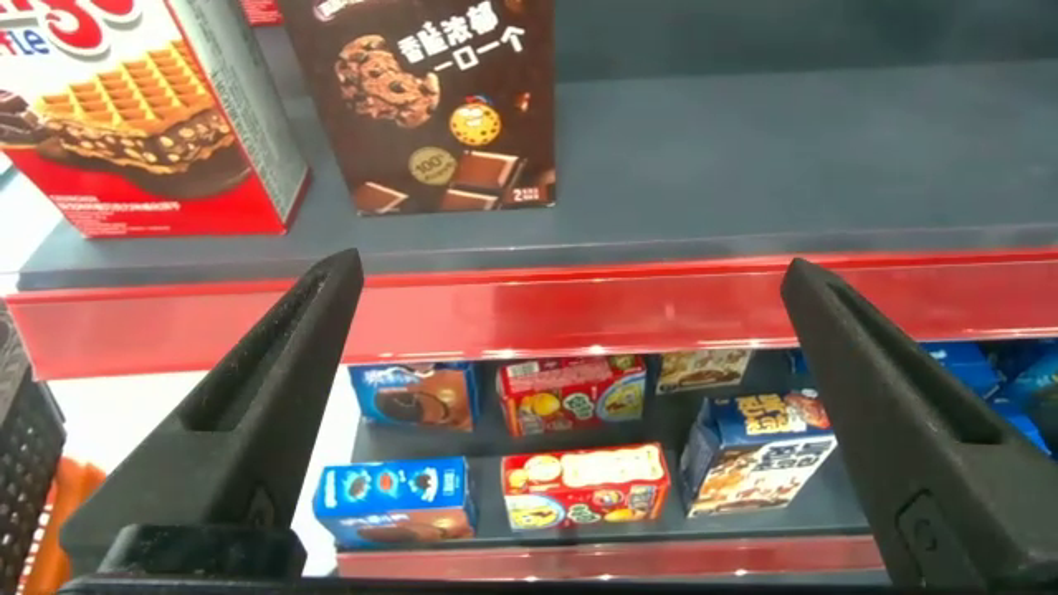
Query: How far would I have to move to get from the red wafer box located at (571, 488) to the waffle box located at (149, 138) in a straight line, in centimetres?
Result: 37.5 cm.
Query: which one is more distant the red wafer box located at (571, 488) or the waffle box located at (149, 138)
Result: The red wafer box.
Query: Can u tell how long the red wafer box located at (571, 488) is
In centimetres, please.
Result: 13.7 cm.
